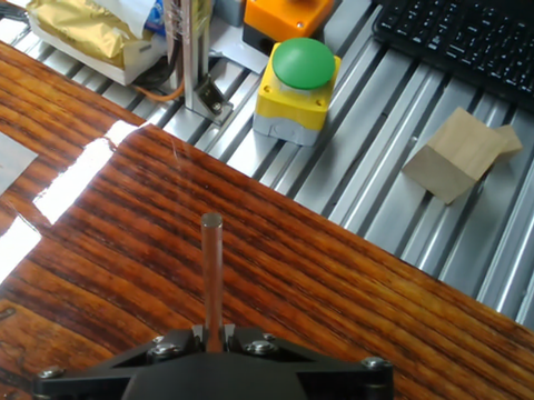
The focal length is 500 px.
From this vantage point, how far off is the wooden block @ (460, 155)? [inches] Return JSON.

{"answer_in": 18.8}

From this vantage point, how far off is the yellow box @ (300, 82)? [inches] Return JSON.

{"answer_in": 18.5}

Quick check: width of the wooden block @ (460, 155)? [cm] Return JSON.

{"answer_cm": 5.9}

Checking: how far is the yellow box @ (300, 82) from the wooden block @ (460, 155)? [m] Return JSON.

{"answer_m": 0.166}

